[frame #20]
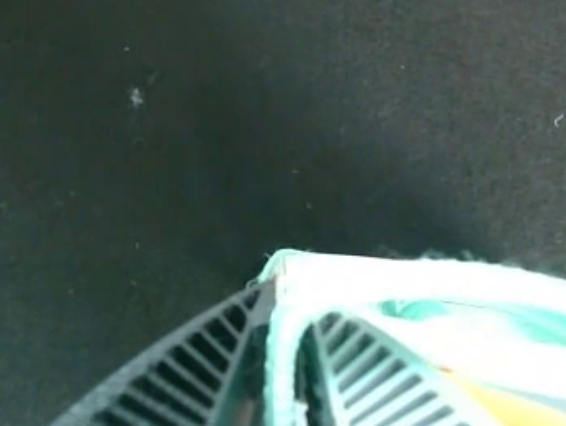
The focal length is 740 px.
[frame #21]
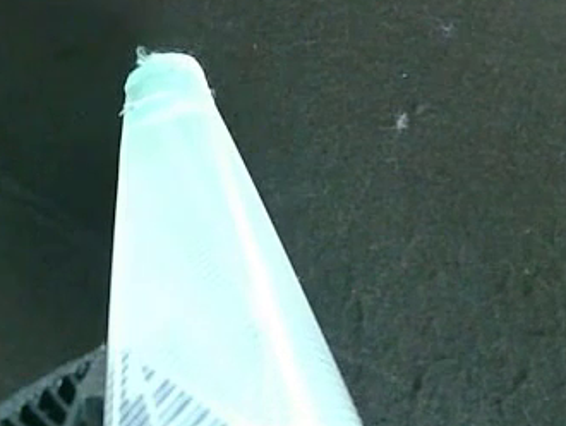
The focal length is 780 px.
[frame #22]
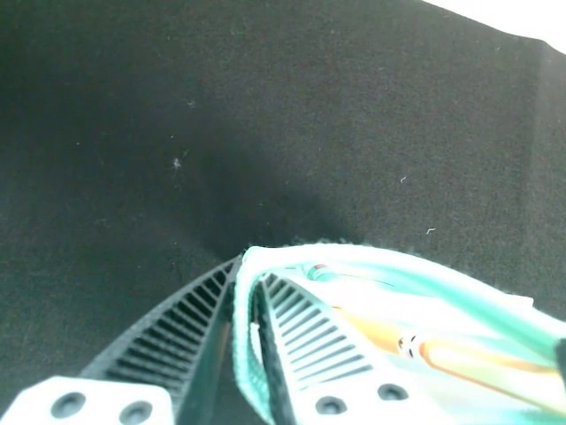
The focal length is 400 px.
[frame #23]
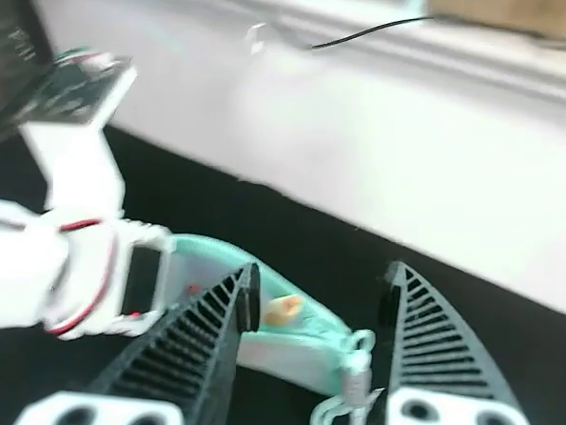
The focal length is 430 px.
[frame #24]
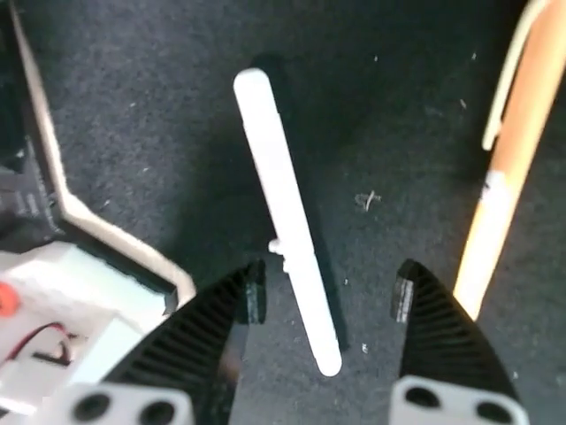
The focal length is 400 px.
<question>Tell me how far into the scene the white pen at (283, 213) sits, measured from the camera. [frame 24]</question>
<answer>16.0 centimeters.</answer>
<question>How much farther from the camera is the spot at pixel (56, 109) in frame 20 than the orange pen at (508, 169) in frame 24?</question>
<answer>10.5 centimeters.</answer>
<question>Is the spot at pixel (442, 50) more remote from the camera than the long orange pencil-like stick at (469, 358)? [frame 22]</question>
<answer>Yes.</answer>
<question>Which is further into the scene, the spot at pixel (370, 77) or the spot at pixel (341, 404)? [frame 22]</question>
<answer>The spot at pixel (370, 77).</answer>
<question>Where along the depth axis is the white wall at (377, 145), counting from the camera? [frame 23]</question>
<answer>46.6 centimeters.</answer>
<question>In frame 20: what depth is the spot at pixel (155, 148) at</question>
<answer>24.3 centimeters.</answer>
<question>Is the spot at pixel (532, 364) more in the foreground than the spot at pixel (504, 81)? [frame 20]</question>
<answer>Yes.</answer>
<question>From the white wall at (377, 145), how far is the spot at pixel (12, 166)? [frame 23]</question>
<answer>55.3 centimeters.</answer>
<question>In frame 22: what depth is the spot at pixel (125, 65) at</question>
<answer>22.5 centimeters.</answer>
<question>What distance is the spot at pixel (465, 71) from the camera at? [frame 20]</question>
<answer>25.2 centimeters.</answer>
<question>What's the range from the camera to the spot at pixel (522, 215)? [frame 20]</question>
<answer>26.0 centimeters.</answer>
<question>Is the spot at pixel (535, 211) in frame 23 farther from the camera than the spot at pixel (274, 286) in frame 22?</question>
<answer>Yes.</answer>
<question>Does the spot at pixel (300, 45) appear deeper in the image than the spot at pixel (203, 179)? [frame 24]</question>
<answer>No.</answer>
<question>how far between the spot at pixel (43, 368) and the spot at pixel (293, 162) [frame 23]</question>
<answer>35.4 centimeters.</answer>
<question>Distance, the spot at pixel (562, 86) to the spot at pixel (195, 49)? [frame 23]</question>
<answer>38.4 centimeters.</answer>
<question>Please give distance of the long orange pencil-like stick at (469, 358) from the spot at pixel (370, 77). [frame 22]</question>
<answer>17.3 centimeters.</answer>
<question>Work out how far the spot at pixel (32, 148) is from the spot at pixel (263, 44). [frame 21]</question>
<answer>9.3 centimeters.</answer>
